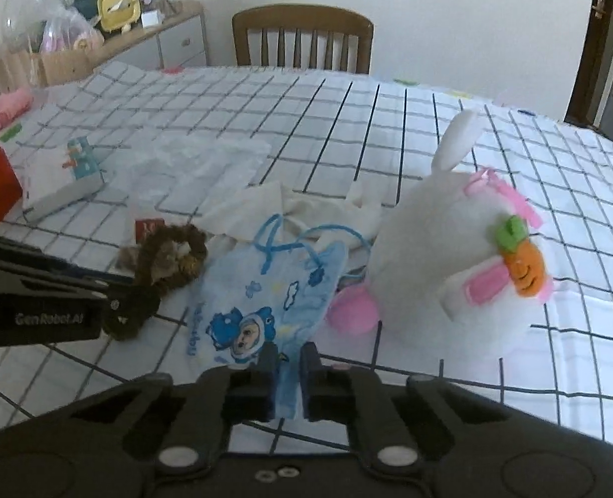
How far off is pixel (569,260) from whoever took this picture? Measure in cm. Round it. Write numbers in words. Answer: Twenty-five centimetres.
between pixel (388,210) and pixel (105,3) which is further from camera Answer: Pixel (105,3).
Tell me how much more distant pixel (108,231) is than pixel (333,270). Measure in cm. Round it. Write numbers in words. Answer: Ten centimetres.
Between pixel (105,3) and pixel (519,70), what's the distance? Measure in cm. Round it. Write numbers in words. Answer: One hundred twenty-seven centimetres.
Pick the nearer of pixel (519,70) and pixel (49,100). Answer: Pixel (49,100).
